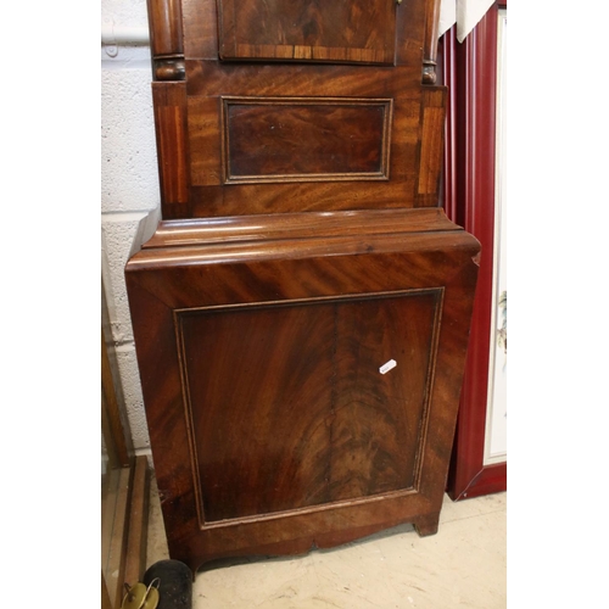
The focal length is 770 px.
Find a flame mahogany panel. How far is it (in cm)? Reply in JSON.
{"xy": [306, 139], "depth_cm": 113.5}
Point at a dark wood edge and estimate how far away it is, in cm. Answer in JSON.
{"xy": [296, 225], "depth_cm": 115.0}
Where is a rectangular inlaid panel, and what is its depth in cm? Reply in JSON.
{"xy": [307, 401], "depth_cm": 123.3}
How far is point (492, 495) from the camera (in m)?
1.523
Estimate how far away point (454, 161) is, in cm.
136.0
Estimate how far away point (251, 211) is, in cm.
114.8
